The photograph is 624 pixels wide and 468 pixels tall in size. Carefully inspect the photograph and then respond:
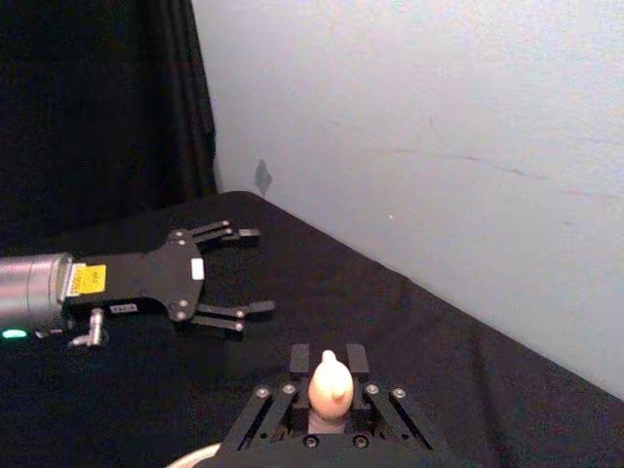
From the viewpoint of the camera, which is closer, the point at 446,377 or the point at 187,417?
the point at 187,417

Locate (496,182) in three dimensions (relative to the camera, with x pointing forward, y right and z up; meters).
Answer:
(0.378, 0.184, 0.051)

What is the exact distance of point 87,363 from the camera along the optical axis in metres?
0.388

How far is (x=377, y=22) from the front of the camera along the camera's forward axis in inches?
16.97

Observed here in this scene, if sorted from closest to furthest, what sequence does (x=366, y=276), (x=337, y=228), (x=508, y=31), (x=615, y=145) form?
(x=615, y=145) < (x=508, y=31) < (x=366, y=276) < (x=337, y=228)

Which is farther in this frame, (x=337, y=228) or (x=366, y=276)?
(x=337, y=228)

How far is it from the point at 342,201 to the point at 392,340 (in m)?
0.242

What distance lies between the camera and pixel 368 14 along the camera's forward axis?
1.438 ft

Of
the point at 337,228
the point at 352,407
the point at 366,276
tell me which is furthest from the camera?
the point at 337,228

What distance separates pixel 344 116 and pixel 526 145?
0.246 m

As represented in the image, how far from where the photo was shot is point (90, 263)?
0.288 m

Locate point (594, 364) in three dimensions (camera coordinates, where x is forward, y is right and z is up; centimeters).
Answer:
(35.3, 26.4, -12.1)

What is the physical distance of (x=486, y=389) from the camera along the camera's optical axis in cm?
34.7

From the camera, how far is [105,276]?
0.283m

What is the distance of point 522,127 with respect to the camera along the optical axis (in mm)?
342

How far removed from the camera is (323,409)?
0.432 ft

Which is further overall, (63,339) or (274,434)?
(63,339)

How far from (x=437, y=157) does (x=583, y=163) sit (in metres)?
0.143

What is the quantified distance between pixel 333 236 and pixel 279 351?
0.265 m

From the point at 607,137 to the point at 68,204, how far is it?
0.888m

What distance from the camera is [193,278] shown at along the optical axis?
29.4 cm

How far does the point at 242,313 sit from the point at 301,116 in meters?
0.400

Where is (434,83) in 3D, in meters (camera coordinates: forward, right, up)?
(0.398, 0.129, 0.158)
